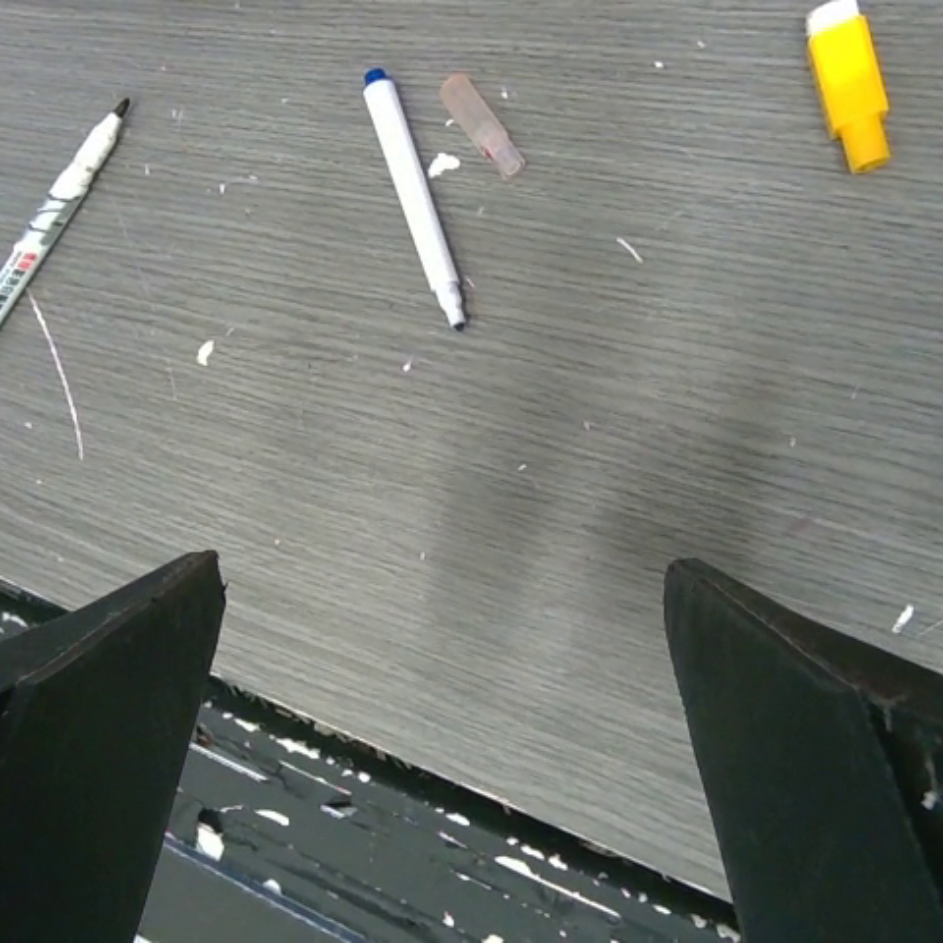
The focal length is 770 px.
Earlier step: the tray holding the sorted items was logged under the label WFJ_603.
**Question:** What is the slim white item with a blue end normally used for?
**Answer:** Writing or drawing

**Question:** How much left-right adjustment before the fingers are lined up with the pale pink cap near [484, 124]? Answer in inches.
**Answer:** right: 0.5

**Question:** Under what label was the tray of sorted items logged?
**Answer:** WFJ_603

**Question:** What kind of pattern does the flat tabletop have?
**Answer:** Streaky wood grain

**Question:** What's the depth of the yellow cap near [849, 83] in this frame? Answer in inches. Digits only.
**Answer:** 7.4

**Question:** Exercise: find the lateral displacement from the fingertips to the yellow cap near [849, 83]. Answer in inches.
**Answer:** right: 3.9

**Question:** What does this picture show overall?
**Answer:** Two dark gripper fingers reach over a grey wood-grain surface scattered with two uncapped markers, a translucent pinkish cap, a yellow object with a white end, and small white scraps.

**Question:** How far forward of the tool tip is the pale pink cap near [484, 124], along the tool axis? Answer in inches. Digits only.
**Answer:** 5.7

